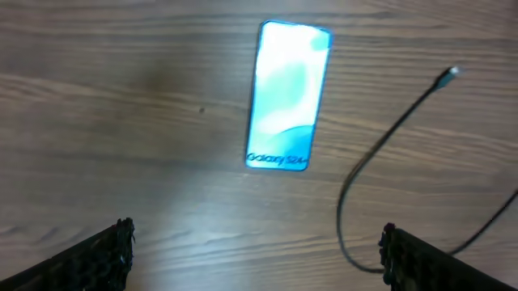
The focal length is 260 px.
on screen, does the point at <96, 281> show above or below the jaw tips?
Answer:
below
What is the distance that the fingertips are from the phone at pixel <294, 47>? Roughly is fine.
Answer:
22 centimetres
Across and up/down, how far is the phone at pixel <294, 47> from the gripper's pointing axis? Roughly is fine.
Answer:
4 centimetres to the right, then 4 centimetres up
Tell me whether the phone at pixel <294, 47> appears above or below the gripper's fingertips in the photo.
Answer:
above
